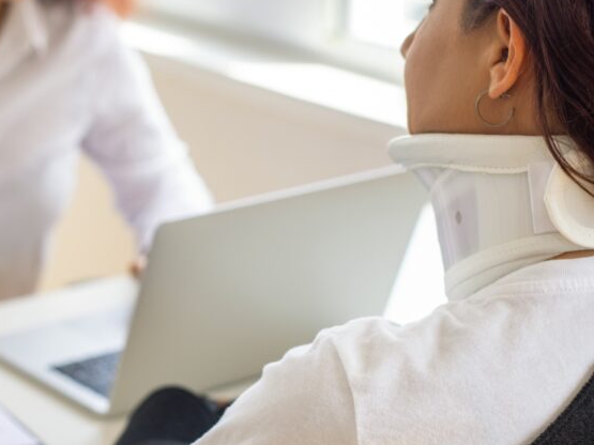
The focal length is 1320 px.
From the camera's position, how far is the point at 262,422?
34.0 inches

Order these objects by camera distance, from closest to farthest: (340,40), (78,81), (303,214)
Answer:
(303,214)
(78,81)
(340,40)

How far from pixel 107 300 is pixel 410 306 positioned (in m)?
0.41

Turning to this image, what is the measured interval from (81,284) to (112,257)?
3.94 ft

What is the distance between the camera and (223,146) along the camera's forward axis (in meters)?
2.55

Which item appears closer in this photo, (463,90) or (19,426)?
(463,90)

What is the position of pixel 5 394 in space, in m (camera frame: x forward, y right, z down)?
(1.46, -0.32, 0.19)

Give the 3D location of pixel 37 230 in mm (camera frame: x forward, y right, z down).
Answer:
(2038, -404, 13)

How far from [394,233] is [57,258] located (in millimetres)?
1840

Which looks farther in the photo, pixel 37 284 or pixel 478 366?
pixel 37 284

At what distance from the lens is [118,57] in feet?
6.74

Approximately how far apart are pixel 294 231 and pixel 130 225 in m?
0.79

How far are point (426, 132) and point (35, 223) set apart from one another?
113cm

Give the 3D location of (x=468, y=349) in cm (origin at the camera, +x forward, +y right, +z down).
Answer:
(84, 11, 8)

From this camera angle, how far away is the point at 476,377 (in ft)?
2.73

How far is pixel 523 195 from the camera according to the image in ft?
3.06

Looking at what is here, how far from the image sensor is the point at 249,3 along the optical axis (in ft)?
8.64

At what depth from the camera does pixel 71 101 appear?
201cm

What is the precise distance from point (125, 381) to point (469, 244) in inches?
20.5

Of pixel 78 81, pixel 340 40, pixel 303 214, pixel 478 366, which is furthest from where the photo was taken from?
pixel 340 40

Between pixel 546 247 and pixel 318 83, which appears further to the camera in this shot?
pixel 318 83

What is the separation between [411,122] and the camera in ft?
3.38

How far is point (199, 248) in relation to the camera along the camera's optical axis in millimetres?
1312
